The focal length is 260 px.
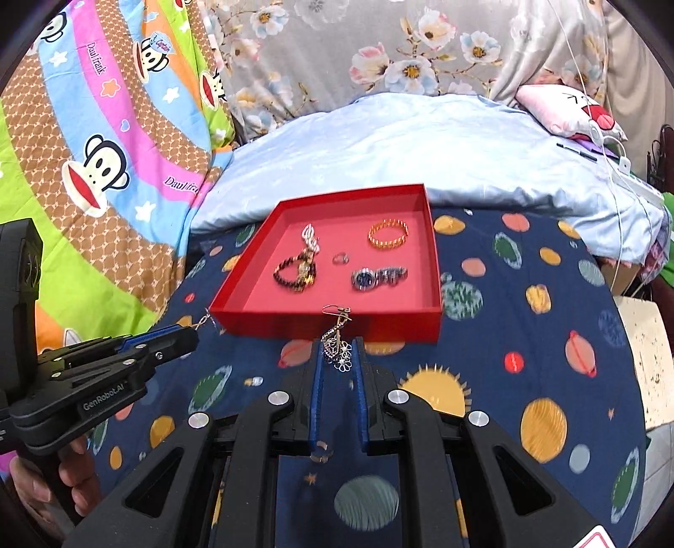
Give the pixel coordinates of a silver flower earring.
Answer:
(337, 344)

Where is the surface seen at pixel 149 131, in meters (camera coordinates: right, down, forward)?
(-0.563, -0.453, 0.523)

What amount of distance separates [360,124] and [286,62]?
49.6 cm

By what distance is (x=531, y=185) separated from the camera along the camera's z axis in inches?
13.03

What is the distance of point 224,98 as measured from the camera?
2.641 feet

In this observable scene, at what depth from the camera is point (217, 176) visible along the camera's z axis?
2.191 ft

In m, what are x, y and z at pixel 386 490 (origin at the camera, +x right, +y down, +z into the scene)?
(0.037, 0.156, 0.149)

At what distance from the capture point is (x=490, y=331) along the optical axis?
0.725 feet

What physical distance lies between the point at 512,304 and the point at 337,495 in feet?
0.810

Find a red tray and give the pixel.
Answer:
(329,323)

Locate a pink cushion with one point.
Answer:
[569,112]

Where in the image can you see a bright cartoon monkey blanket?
(97, 139)

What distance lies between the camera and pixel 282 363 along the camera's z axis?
0.837 feet

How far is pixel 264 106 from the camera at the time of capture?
0.981 metres

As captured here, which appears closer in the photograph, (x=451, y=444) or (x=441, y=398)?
(x=451, y=444)

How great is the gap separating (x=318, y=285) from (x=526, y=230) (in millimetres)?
313

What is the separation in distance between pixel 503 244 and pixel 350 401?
0.276m

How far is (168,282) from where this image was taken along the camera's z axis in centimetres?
43.4

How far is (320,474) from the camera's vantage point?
17.0 cm

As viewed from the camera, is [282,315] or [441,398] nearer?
[441,398]

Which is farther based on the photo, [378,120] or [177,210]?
[378,120]
